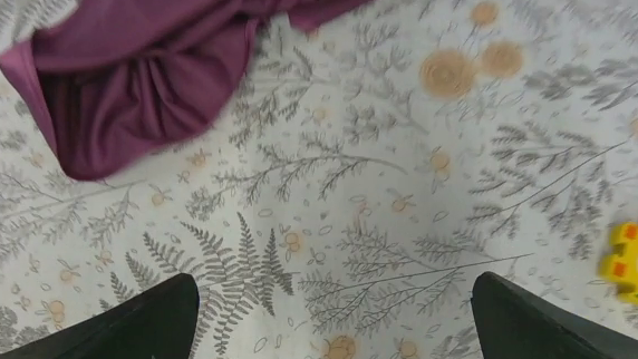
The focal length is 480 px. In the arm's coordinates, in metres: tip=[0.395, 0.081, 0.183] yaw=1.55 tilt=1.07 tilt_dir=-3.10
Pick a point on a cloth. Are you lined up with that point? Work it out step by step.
Cloth: pixel (124, 77)
Where the gripper would land if lowered vertically: (370, 302)
Gap right in the image ≈ -0.178 m
Gap up in the image ≈ 0.166 m
Image right, in the arm's axes = (cos(yaw), sin(yaw)) = (cos(1.55), sin(1.55)) = (0.021, 1.000)
Image up, in the arm's axes = (-sin(yaw), cos(yaw)) = (-1.000, 0.021)
Move = gap right × image right + gap up × image up = -0.178 × (0.021, 1.000) + 0.166 × (-1.000, 0.021) = (-0.170, -0.175) m
New position = tip + move = (0.395, 0.081) + (-0.170, -0.175) = (0.225, -0.094) m
Distance to move = √((-0.170)² + (-0.175)²) = 0.244 m
Lined up (within 0.02 m)? 0.244 ≥ 0.02, so no
